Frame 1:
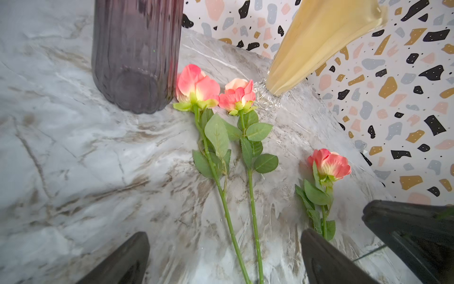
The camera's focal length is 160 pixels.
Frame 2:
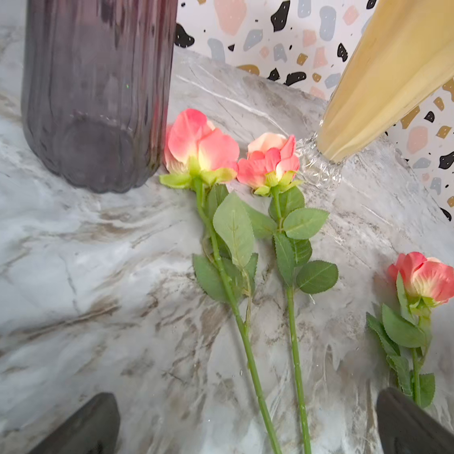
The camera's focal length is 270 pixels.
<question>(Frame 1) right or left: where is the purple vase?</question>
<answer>left</answer>
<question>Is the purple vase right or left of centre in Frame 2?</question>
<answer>left</answer>
